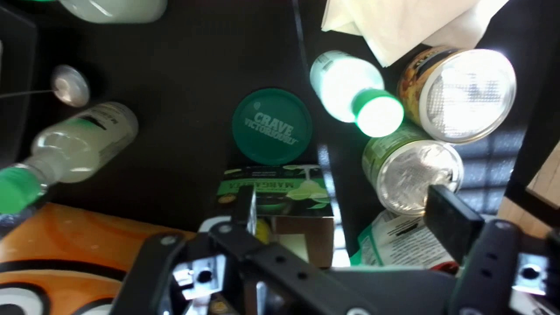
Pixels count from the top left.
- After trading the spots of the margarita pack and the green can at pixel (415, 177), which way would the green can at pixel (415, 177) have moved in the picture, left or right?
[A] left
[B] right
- A
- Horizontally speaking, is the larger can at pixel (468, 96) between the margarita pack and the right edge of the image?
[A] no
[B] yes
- B
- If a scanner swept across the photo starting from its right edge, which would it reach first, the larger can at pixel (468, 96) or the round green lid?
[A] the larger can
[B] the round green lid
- A
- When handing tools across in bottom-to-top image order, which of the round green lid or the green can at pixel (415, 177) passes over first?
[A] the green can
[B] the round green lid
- A
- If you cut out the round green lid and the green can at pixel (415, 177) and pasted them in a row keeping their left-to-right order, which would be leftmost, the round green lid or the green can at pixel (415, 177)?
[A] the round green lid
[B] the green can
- A
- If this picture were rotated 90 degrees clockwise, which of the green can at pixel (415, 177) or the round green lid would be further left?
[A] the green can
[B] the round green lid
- A
